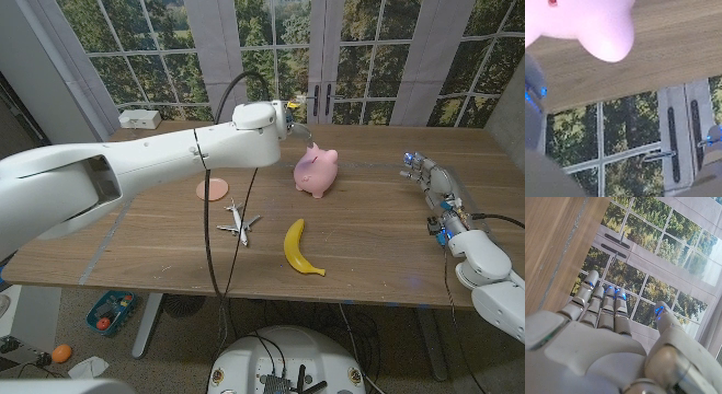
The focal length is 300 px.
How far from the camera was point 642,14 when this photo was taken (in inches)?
15.66

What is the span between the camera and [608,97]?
1.998ft

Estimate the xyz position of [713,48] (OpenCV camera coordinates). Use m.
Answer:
(0.134, -0.071, 0.455)

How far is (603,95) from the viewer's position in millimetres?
604

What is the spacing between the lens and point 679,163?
1.685 feet

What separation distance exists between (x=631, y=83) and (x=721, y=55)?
0.168 metres

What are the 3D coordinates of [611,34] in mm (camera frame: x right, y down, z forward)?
(-6, -41, 232)

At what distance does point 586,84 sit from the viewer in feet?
1.874

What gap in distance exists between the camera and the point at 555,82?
56.4cm

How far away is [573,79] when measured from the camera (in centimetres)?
55.5

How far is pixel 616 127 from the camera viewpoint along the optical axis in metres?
0.602

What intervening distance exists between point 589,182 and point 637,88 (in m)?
0.169

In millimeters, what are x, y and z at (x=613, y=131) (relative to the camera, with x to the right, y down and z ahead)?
(-11, 54, 602)

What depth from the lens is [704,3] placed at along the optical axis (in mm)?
368
